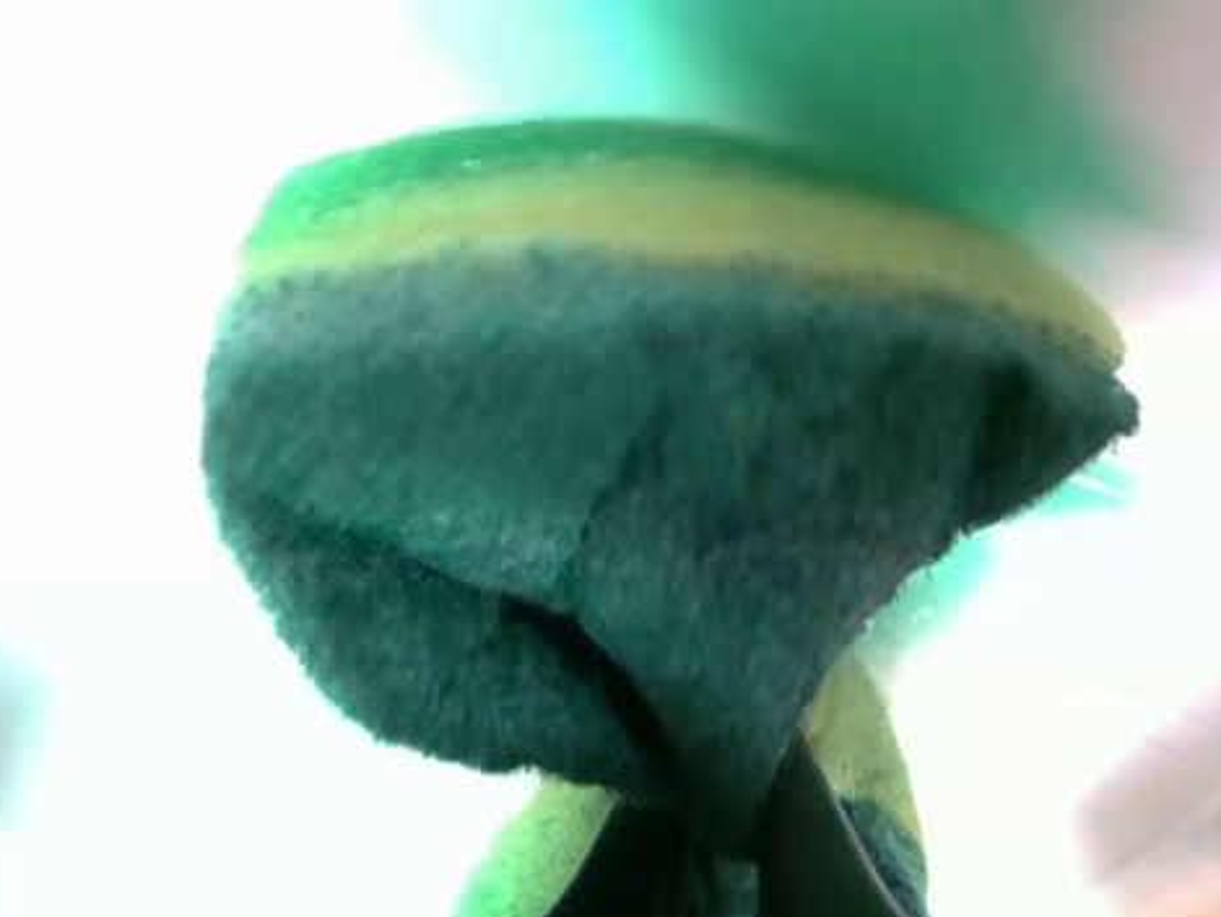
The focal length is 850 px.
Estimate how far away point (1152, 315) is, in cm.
10.7
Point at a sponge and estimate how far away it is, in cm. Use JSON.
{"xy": [640, 385], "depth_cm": 7.0}
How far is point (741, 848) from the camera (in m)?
0.08
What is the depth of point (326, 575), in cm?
7.5
